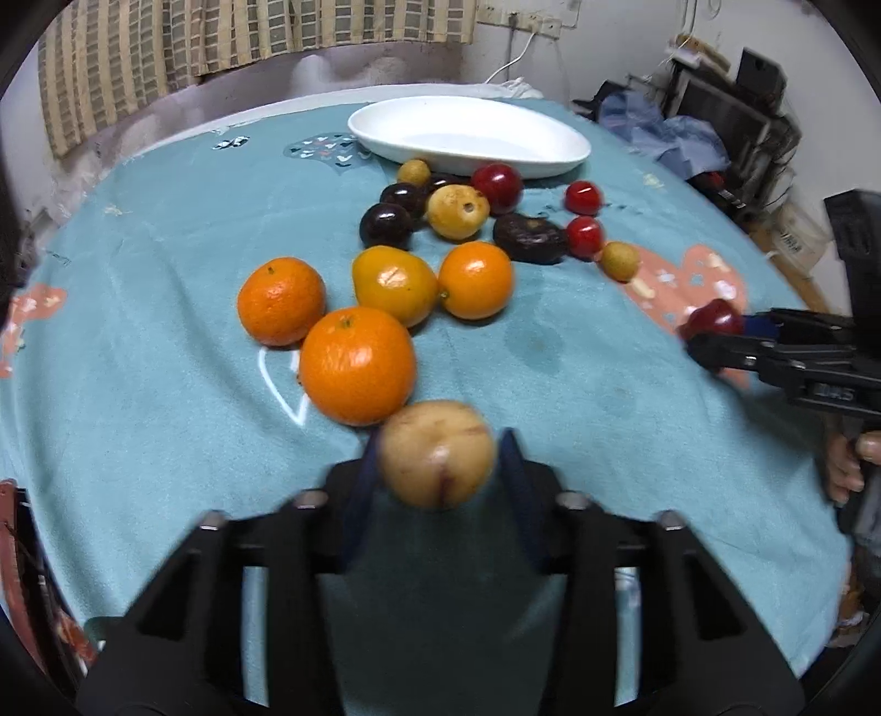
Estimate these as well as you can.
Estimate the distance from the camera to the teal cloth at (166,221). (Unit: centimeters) 21.5 cm
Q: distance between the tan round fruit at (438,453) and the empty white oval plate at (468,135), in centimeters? 37.0 cm
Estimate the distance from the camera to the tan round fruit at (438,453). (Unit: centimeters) 9.5 cm
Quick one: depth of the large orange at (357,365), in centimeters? 11.0 cm
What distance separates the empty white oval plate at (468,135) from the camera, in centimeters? 33.6 cm
